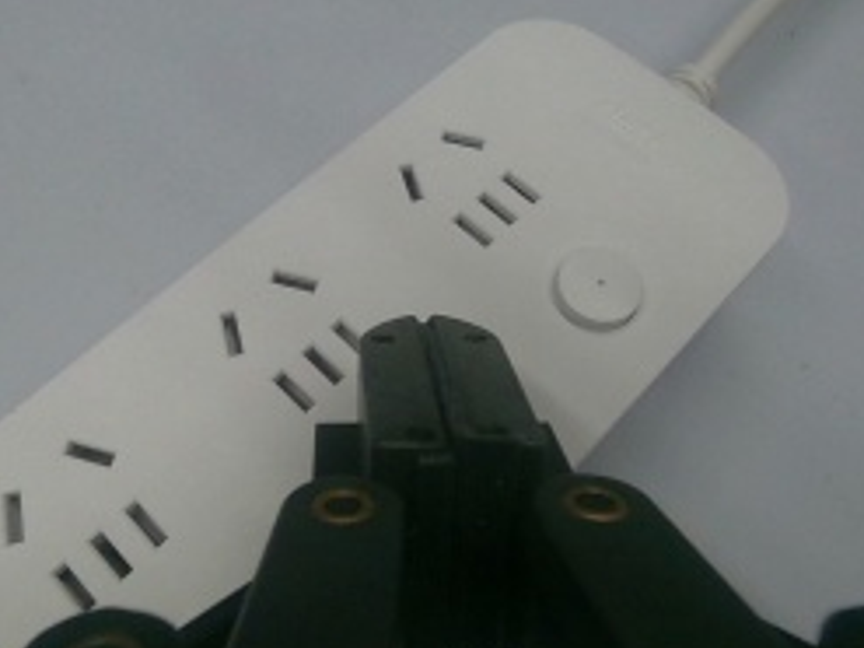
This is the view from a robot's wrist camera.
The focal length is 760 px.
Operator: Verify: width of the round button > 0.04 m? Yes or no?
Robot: no
